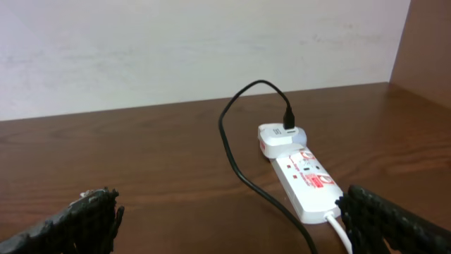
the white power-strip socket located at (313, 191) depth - 29.4 cm
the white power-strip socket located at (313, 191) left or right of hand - right
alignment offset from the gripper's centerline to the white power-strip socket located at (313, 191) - right 11.6 cm, then down 12.8 cm
